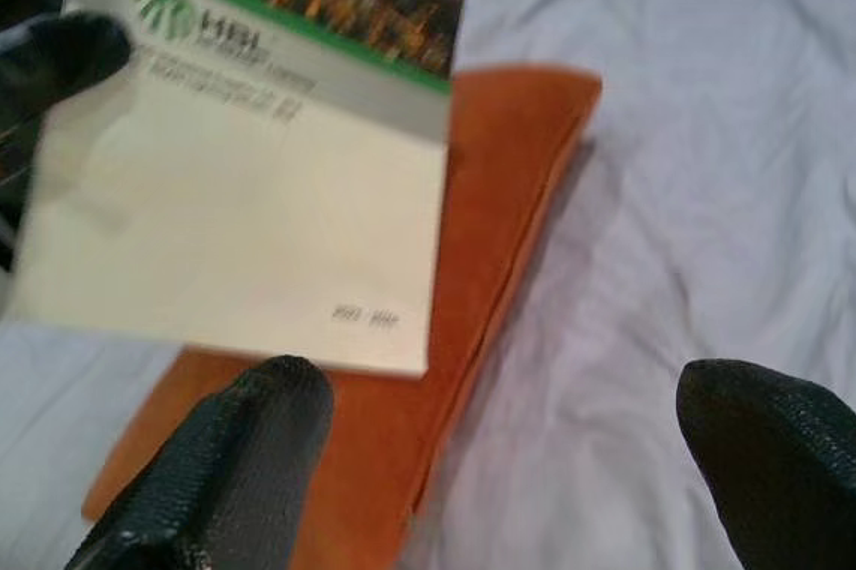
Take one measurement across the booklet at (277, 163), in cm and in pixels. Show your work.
True size: about 19.5 cm
Opposite edges: (42, 140), (442, 180)
Size in the image = sqrt((442 - 42)^2 + (180 - 140)^2) = 402 px
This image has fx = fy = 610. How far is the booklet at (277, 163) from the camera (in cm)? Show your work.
Distance = focal length * true size / size in the image = 610 * 19.5 / 402 = 29.6 cm
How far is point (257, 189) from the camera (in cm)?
30.3
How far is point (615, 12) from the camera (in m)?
0.743
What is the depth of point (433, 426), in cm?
34.5
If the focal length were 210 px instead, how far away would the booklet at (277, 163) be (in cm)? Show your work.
Distance = focal length * true size / size in the image = 210 * 19.5 / 402 = 10.2 cm
